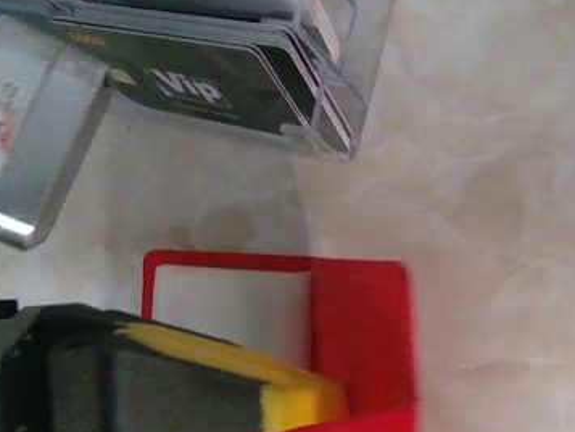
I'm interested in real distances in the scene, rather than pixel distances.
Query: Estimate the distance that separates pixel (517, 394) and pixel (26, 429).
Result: about 13.4 cm
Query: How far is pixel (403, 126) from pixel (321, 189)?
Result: about 3.6 cm
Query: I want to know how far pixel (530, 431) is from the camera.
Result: about 18.1 cm
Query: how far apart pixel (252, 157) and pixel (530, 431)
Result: about 13.5 cm
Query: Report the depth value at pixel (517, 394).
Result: about 18.4 cm
